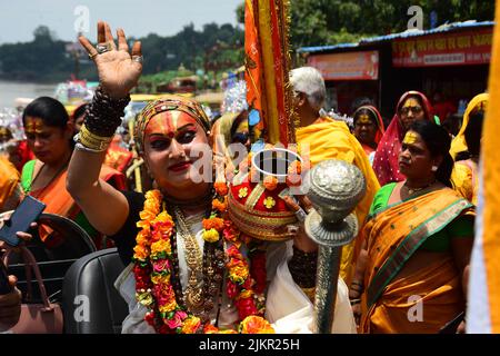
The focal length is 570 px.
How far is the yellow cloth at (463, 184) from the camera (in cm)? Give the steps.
Edge pixels: (470, 159), (470, 201)
Physical size ~ 26.5 cm
Size in the image = 201 - 159 = 42 px
Distance = focal length * physical size / size in the image = 570 * 26.5 / 42 = 359.6 cm
